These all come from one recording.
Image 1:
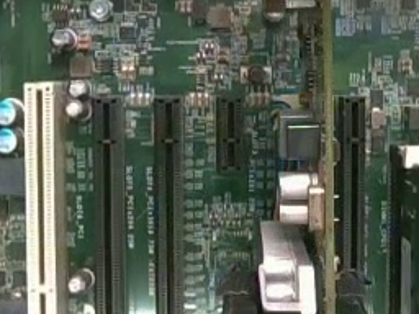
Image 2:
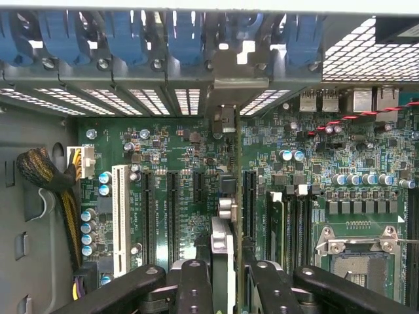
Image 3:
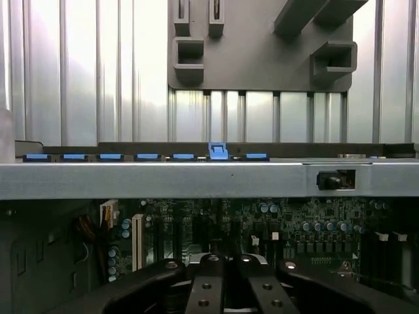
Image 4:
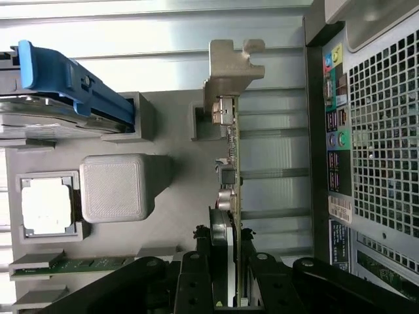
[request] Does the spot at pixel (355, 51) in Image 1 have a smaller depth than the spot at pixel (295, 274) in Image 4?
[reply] Nope.
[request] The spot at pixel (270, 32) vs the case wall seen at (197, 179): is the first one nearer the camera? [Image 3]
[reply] Nope.
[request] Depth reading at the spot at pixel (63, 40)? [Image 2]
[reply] Approx. 0.085m.
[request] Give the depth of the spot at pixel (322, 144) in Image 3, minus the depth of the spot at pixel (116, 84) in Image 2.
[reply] 0.176m.
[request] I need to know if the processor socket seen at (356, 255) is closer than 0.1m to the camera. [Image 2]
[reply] Nope.
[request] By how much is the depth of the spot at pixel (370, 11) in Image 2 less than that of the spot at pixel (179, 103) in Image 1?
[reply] 0.158m.
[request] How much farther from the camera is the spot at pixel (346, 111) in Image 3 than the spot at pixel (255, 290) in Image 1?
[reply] 0.161m.
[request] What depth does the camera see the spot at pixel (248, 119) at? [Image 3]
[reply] Approx. 0.296m.
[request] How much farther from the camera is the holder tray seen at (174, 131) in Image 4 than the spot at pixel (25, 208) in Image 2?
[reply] 0.099m.
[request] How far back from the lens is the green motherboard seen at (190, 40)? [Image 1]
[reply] Approx. 0.221m.
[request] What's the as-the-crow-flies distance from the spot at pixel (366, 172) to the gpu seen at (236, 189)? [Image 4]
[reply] Approx. 0.109m.
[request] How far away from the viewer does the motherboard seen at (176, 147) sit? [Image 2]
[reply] Approx. 0.211m.
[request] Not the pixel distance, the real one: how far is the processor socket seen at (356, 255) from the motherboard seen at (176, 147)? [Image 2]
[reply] Approx. 0.179m.
